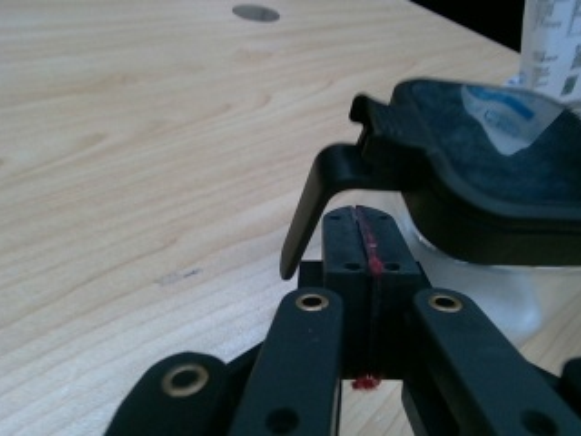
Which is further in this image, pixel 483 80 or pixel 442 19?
pixel 442 19

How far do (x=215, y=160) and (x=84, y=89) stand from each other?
110 mm

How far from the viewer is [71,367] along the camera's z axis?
0.140 metres

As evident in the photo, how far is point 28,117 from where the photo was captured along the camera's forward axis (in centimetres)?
23.6

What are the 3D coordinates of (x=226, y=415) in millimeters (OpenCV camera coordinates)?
(-9, 28, 56)

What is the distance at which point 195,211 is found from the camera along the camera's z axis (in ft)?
0.656

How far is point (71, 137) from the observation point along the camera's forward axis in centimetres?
22.8

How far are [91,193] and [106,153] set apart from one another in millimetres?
33

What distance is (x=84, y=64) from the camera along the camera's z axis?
287 millimetres

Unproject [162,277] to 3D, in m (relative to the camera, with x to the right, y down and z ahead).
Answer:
(-0.054, 0.025, 0.171)

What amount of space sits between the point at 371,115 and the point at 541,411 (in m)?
0.070

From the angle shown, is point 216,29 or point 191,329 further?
point 216,29

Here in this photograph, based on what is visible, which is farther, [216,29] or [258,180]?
[216,29]

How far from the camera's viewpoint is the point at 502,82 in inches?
14.90

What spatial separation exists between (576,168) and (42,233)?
208 millimetres

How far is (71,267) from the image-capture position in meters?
0.168

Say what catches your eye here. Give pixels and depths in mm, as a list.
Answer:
- lid (503,182): 105 mm

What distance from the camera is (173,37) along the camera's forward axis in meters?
0.339
